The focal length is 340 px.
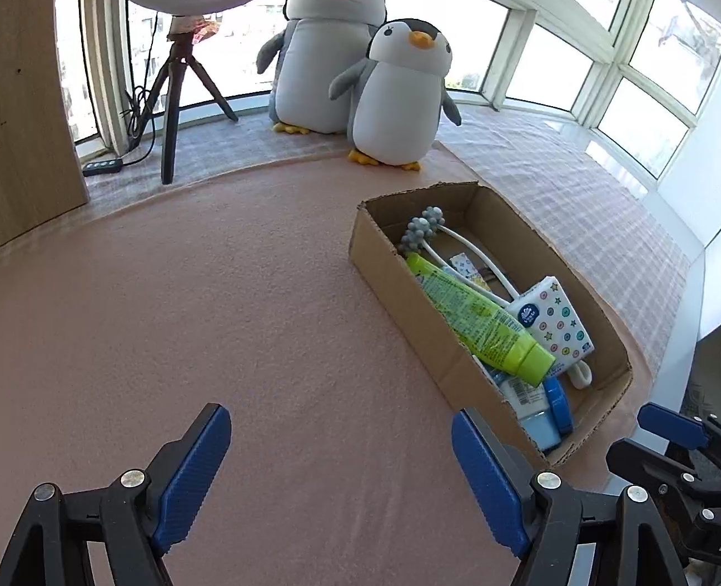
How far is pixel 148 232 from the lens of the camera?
0.308 meters

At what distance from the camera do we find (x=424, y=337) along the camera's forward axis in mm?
258

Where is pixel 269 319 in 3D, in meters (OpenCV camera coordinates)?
(-0.074, 0.021, 0.274)

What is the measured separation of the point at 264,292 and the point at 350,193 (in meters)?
0.177

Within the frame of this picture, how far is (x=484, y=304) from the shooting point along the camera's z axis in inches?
9.98

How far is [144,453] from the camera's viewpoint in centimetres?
18.6

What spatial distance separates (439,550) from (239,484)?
0.481ft

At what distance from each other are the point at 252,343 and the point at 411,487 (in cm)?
16.3

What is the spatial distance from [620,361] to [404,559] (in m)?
0.260

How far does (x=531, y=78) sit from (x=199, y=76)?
1035 mm

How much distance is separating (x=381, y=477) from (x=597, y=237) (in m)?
0.550

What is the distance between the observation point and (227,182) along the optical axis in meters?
0.376

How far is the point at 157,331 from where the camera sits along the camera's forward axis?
0.805 feet

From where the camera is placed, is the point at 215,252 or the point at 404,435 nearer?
the point at 404,435

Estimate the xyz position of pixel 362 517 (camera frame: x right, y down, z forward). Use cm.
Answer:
(0.3, 14.9, 19.2)

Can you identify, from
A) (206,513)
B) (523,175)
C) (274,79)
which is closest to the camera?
(206,513)

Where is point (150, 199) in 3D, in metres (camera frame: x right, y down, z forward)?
(-0.245, -0.114, 0.340)

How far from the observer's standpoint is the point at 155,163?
0.389m

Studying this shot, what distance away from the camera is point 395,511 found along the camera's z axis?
0.199m

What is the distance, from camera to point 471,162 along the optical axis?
53.4 centimetres

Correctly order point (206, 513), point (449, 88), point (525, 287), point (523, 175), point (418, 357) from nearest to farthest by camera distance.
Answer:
point (206, 513) < point (418, 357) < point (525, 287) < point (523, 175) < point (449, 88)

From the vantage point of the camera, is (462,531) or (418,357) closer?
(462,531)

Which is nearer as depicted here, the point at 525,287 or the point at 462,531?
the point at 462,531
